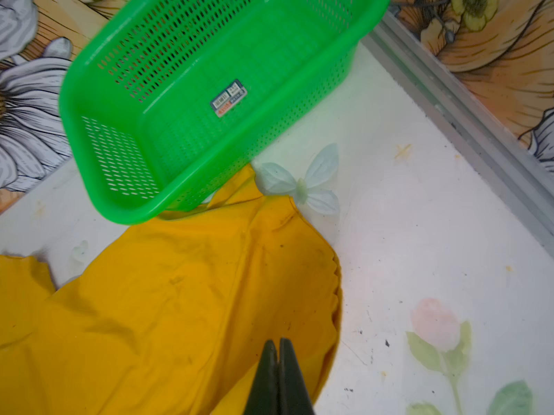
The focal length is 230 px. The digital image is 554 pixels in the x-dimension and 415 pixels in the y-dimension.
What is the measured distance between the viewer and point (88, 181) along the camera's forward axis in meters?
0.258

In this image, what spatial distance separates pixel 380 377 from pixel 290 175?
229 mm

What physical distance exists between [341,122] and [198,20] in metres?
0.256

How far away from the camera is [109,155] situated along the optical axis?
0.996 feet

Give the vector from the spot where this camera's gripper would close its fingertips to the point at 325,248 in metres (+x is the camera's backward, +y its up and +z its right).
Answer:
(-0.171, 0.010, 0.056)

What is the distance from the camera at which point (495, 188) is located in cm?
23.9

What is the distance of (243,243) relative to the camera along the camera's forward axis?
0.288m

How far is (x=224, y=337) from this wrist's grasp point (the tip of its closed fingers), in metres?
0.205

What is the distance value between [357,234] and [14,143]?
1.850 feet

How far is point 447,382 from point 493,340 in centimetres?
5.6

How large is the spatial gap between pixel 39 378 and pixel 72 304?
105mm

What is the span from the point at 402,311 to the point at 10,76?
57.4 centimetres

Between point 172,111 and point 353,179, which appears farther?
point 172,111

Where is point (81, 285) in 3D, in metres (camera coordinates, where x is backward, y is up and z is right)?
(-0.351, -0.112, -0.298)

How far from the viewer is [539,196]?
25.2 centimetres

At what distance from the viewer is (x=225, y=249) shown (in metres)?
0.299

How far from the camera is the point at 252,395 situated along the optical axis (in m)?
0.064

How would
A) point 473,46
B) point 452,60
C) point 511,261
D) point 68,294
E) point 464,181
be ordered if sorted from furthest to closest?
point 68,294 → point 452,60 → point 473,46 → point 464,181 → point 511,261

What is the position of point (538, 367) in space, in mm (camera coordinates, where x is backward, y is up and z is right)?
(-195, -131, 229)

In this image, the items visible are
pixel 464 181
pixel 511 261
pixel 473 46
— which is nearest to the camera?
pixel 511 261

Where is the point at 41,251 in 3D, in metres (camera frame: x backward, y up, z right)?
(-0.396, -0.071, -0.402)

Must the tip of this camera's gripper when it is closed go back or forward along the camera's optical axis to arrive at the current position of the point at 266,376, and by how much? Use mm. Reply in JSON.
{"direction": "back", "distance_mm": 22}

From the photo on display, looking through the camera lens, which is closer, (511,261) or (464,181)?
(511,261)

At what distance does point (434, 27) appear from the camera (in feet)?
1.046

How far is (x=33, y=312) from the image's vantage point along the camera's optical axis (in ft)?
1.188

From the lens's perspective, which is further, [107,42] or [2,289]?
[2,289]

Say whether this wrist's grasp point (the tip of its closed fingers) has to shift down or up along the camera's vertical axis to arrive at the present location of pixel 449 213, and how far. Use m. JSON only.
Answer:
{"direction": "up", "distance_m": 0.049}
